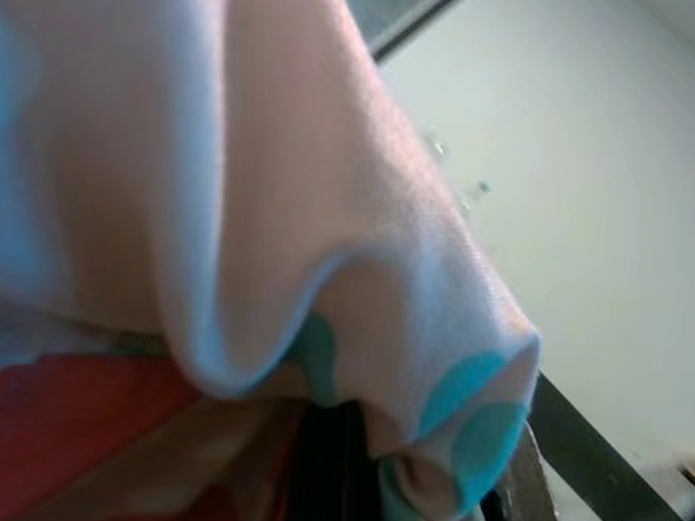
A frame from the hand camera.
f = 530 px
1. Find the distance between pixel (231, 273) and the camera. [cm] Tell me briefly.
Looking through the camera, pixel (231, 273) is about 6.8 cm away.
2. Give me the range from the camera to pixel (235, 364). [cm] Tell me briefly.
The range from the camera to pixel (235, 364) is 7.2 cm.
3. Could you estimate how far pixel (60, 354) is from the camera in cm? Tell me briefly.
Pixel (60, 354) sits 8.4 cm from the camera.
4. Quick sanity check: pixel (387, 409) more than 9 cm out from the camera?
No
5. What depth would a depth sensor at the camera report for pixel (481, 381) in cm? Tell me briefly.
The distance from the camera to pixel (481, 381) is 6.6 cm.
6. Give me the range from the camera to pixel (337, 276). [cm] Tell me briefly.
From where the picture was taken, pixel (337, 276) is about 6.4 cm away.
